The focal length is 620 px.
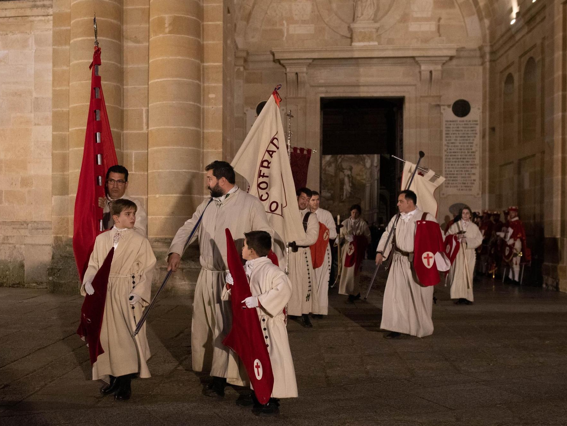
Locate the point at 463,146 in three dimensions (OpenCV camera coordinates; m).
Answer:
(4.45, -1.65, 15.35)

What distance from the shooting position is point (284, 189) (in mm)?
5782

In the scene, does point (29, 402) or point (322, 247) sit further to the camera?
point (322, 247)

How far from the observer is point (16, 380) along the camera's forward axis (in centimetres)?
465

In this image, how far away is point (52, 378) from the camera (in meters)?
4.74

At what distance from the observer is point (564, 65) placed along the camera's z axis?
1111 cm

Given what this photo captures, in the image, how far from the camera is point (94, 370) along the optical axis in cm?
427

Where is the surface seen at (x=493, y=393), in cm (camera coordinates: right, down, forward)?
(148, 127, 439)

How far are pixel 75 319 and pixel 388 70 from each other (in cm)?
1053

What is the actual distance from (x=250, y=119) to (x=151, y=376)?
11200 millimetres

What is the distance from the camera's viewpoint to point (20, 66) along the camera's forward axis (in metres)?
10.9

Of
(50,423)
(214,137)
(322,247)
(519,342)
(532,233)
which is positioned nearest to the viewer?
(50,423)

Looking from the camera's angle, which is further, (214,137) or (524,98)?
(524,98)

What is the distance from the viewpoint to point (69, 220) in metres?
10.0

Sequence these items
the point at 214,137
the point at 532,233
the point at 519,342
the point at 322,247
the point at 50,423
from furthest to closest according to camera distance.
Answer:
the point at 532,233 > the point at 214,137 > the point at 322,247 > the point at 519,342 > the point at 50,423

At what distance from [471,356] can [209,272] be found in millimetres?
2580

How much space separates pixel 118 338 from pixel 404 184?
15.4 feet

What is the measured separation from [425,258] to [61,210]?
621 cm

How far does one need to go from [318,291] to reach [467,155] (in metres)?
8.74

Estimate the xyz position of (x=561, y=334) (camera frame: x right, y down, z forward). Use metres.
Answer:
(2.94, 1.29, 6.61)

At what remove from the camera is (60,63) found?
10.4 m

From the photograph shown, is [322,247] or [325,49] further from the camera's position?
[325,49]

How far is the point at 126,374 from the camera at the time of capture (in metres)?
4.26
